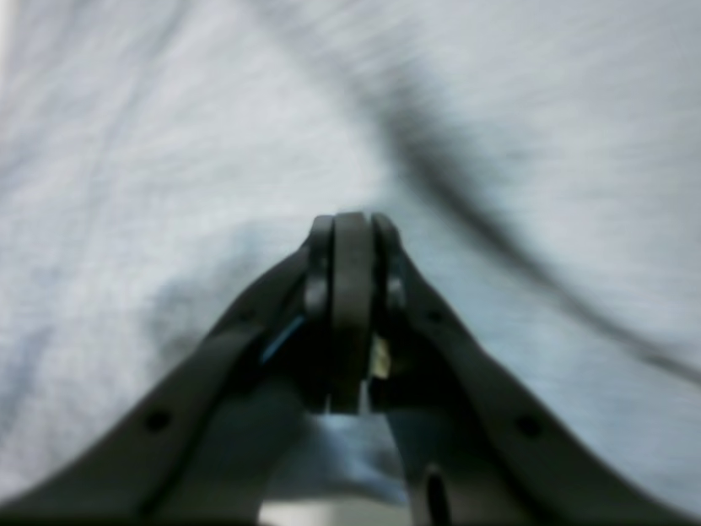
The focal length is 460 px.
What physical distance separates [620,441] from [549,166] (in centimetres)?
11.5

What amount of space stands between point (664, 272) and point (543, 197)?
69mm

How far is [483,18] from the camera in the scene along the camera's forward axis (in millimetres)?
159

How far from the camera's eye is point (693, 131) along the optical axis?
0.194 meters

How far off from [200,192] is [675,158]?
0.190 m

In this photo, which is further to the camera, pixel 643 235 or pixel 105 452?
pixel 643 235

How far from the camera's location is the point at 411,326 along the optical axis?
8.6cm

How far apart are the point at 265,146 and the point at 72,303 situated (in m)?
0.067

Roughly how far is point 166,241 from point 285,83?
0.058 metres

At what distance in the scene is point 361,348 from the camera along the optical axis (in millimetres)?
95

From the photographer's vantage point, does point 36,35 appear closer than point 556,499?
No

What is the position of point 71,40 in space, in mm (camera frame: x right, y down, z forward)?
(-72, -57, 118)

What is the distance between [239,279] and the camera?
0.438ft

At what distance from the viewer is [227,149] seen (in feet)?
0.431

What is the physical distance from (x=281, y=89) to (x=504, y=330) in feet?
0.361

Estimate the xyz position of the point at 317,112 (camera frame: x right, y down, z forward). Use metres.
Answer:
(-0.010, -0.046, 0.140)

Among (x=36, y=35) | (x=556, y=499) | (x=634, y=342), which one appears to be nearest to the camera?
(x=556, y=499)

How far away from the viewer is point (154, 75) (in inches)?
4.91

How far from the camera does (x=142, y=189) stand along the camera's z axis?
0.408 feet

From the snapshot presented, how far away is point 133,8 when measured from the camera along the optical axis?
0.123m

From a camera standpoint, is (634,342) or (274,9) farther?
(634,342)

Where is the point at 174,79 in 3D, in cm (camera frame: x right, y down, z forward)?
(-4.8, -5.0, 12.7)

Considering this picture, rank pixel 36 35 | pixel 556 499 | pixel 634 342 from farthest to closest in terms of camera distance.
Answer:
1. pixel 634 342
2. pixel 36 35
3. pixel 556 499
